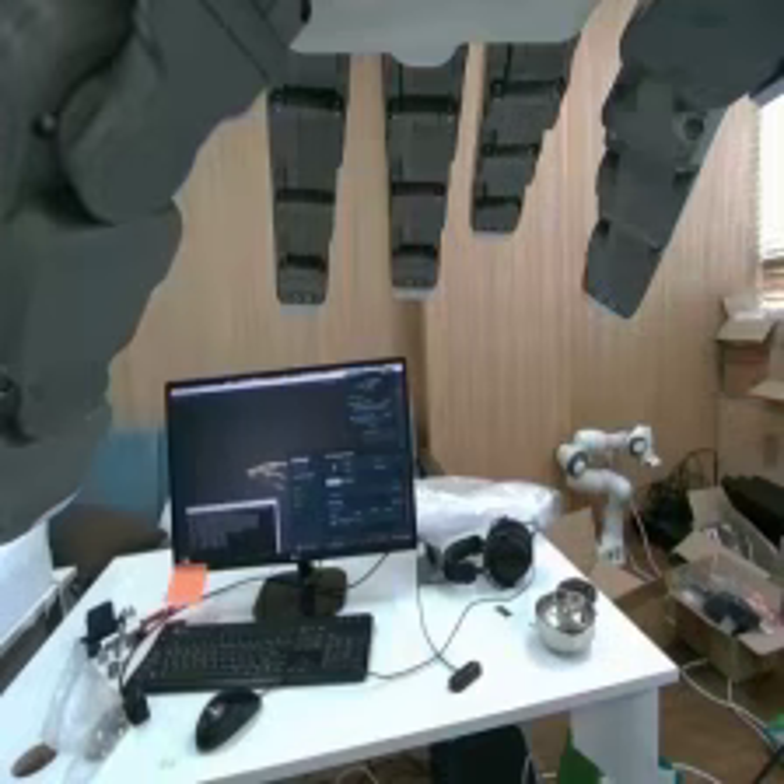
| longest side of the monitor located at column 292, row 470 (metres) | 0.53 |
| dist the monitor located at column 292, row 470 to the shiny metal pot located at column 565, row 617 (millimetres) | 598 |
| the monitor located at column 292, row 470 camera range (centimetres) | 106 |
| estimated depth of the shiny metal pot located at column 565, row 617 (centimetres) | 88 |
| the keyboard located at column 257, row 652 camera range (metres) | 0.91 |
